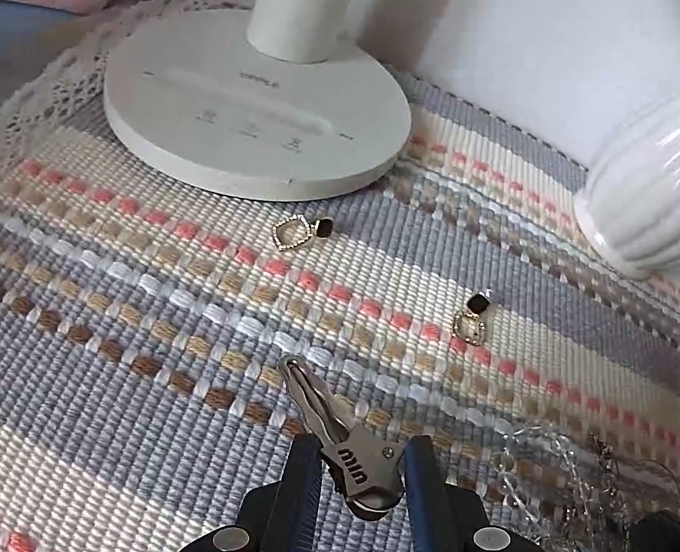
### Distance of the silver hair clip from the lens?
12.6 cm.

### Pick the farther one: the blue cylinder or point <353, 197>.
I'd need a view that shows the blue cylinder, and this one doesn't.

